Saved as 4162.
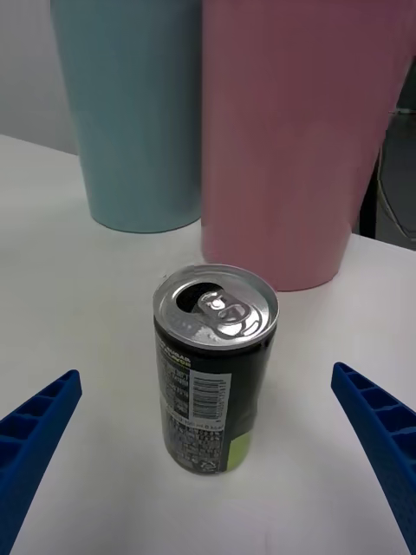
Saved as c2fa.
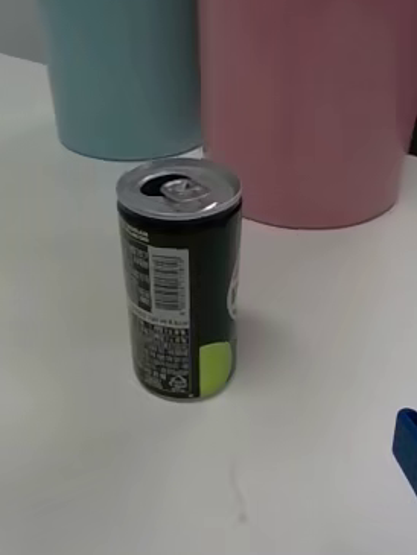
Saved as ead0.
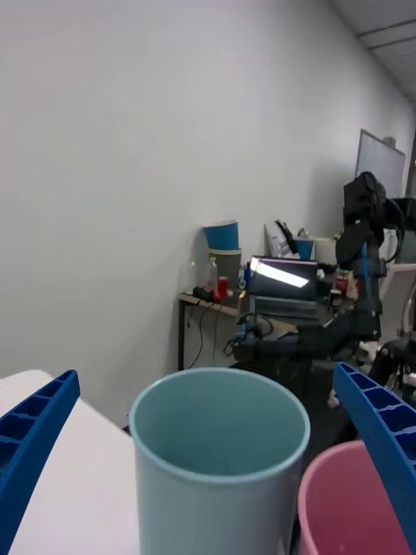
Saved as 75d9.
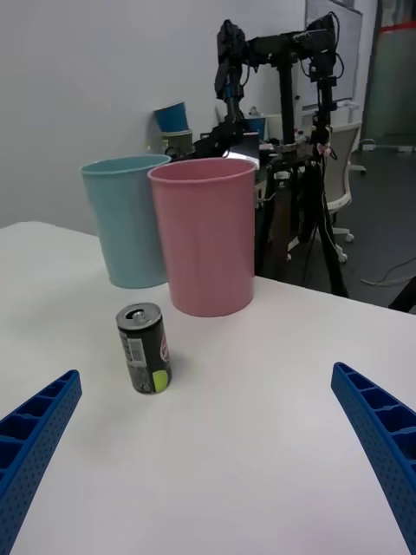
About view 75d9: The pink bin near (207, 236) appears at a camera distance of 48.5 centimetres.
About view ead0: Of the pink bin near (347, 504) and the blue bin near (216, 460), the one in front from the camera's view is the pink bin.
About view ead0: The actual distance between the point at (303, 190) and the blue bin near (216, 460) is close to 272.1 centimetres.
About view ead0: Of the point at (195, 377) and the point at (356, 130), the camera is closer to the point at (195, 377).
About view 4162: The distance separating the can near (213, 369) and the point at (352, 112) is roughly 19.8 centimetres.
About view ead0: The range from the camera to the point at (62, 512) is 45.1 centimetres.
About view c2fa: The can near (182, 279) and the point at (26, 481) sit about 10.8 centimetres from each other.
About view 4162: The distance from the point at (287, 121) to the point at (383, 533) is 24.1 centimetres.
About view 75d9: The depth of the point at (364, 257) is 249.1 centimetres.
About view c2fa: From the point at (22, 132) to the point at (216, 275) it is 38.1 centimetres.
